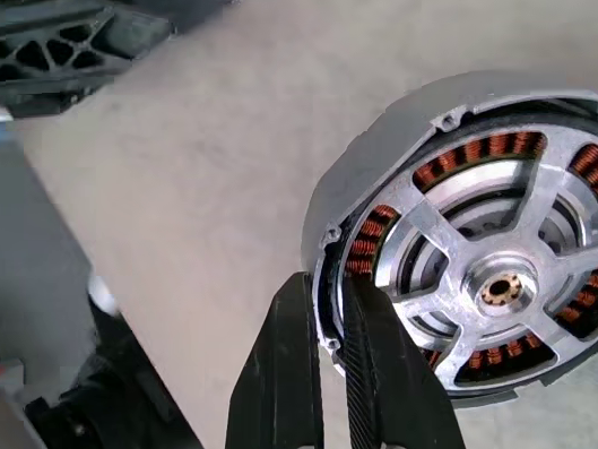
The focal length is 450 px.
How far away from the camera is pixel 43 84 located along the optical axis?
16.7 centimetres

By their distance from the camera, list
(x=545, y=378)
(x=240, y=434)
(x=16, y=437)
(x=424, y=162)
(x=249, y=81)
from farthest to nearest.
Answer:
(x=16, y=437), (x=249, y=81), (x=545, y=378), (x=424, y=162), (x=240, y=434)

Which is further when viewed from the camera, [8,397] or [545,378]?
[8,397]

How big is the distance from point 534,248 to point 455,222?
0.052 ft

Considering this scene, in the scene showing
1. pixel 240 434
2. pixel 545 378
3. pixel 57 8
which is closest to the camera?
pixel 240 434

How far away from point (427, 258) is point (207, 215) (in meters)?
0.17

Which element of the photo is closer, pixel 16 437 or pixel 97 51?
pixel 97 51

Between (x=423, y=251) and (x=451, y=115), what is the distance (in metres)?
0.03

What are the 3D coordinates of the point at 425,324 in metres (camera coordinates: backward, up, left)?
(-0.105, -0.023, -0.029)

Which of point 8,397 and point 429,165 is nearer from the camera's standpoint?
point 429,165

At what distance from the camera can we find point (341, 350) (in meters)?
0.10

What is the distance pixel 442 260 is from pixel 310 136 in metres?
0.13

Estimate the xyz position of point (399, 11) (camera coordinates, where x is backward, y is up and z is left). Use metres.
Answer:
(-0.182, 0.086, -0.041)

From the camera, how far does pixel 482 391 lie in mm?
111

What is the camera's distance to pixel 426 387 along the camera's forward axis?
6.9cm

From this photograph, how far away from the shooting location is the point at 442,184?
0.301 feet

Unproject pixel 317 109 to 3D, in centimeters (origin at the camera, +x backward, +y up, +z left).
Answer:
(-20.7, 5.3, -0.8)

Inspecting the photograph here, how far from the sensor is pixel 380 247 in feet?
0.32

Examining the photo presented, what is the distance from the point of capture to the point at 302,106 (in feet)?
0.69

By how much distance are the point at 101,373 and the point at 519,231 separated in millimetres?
388

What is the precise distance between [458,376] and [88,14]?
0.16 m

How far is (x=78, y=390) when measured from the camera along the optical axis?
0.38 meters

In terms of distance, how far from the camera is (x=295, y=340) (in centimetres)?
7.3
